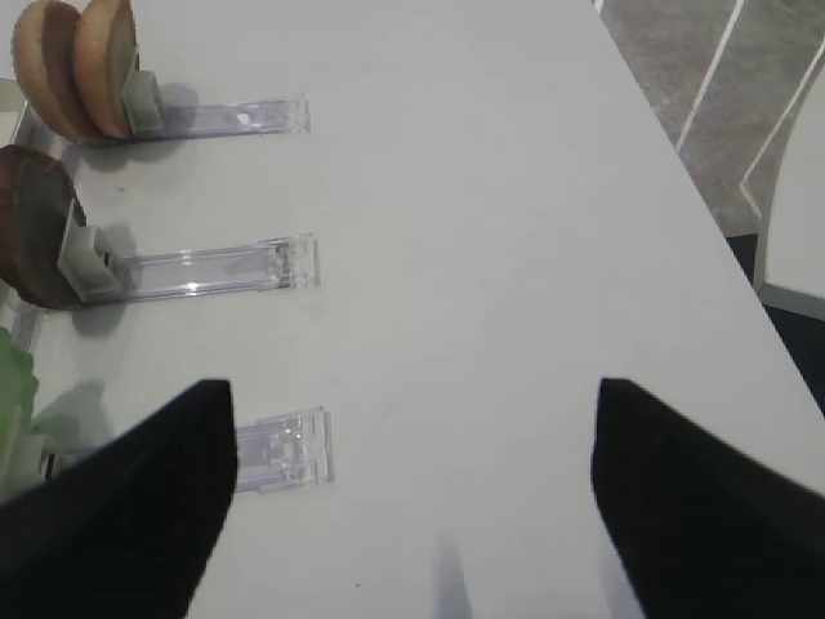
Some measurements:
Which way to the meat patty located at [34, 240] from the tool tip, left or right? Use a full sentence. In this image, the meat patty located at [34, 240] sits on the gripper's left.
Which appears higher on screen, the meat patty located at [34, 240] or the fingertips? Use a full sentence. In the camera image, the meat patty located at [34, 240] appears higher than the fingertips.
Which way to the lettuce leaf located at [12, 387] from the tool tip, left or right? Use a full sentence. In this image, the lettuce leaf located at [12, 387] sits on the gripper's left.
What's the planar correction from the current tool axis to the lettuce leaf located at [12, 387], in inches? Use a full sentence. Aligning the claw with the lettuce leaf located at [12, 387] in the tool frame takes 6.3 inches left and 2.4 inches down.
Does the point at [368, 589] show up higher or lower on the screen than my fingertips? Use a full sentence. In the picture, the point at [368, 589] appears lower than the fingertips.
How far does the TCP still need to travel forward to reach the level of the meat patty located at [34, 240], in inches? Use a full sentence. Moving straight along its axis, the tool tip reaches the level of the meat patty located at [34, 240] after 6.8 inches.
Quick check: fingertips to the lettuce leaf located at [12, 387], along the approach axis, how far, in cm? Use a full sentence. The along-axis distance from the fingertips to the lettuce leaf located at [12, 387] works out to 11.8 centimeters.
